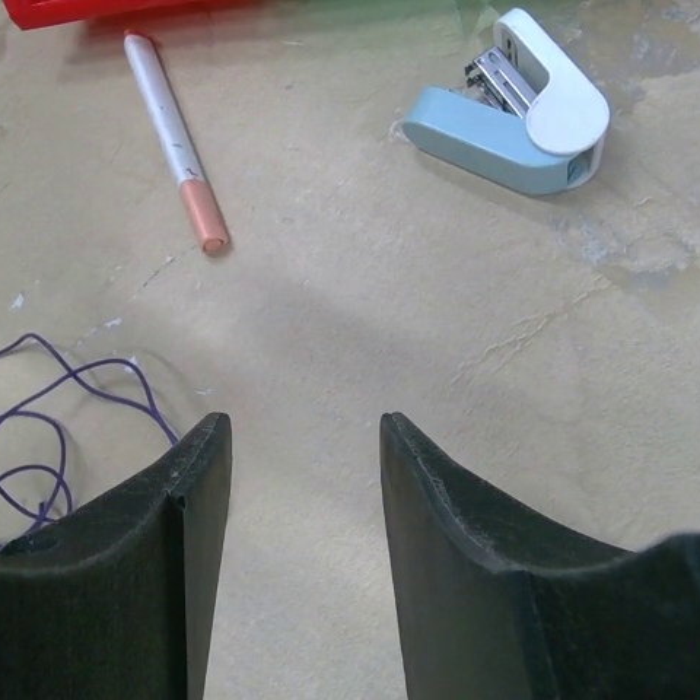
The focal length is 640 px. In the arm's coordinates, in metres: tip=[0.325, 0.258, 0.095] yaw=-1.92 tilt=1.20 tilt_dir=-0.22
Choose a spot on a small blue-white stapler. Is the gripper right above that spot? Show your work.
Small blue-white stapler: pixel (519, 137)
Where the gripper would land: (379, 465)
Offset right in the image ≈ 0.058 m
Offset up in the image ≈ 0.104 m
Image right, in the arm's axes = (cos(yaw), sin(yaw)) = (cos(-1.92), sin(-1.92)) = (-0.342, -0.940)
Image up, in the arm's axes = (-sin(yaw), cos(yaw)) = (0.940, -0.342)
Move = offset right * image right + offset up * image up = 0.058 * (-0.342, -0.940) + 0.104 * (0.940, -0.342) = (0.078, -0.090) m
New position = tip + move = (0.325, 0.258) + (0.078, -0.090) = (0.403, 0.168) m
Length of the move = sqrt(0.078^2 + (-0.090)^2) = 0.119 m
Lined up (within 0.02 m)? 0.119 >= 0.02, so no
